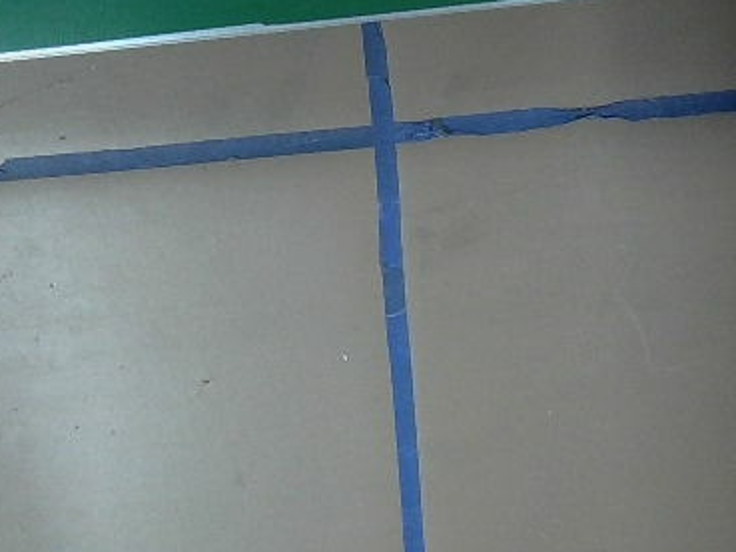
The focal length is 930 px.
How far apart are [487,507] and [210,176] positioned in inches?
8.27

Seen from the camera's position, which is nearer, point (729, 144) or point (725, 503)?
point (729, 144)

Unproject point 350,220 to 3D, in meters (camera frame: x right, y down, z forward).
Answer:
(-0.008, -0.026, 0.428)

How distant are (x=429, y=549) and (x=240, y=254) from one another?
17.5 cm

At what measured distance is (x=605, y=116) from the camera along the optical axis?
1.387 feet

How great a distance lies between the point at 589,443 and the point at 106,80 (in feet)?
0.93

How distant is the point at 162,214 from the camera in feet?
1.39

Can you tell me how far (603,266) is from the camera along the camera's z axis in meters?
0.44

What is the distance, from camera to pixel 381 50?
0.41m

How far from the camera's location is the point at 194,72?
16.16 inches

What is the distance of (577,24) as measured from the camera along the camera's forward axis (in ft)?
1.36

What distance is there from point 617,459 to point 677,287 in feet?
0.29

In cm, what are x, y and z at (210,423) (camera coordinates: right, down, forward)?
(-7.6, 7.1, 44.6)

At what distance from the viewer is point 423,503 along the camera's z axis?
460 mm

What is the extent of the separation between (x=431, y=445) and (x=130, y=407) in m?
0.15

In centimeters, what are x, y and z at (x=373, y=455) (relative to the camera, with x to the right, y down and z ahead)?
(0.3, 8.7, 45.4)

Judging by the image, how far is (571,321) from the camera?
444 mm

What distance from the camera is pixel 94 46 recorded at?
0.34 meters

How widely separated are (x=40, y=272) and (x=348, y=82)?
6.62 inches

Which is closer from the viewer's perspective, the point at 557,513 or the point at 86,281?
the point at 86,281
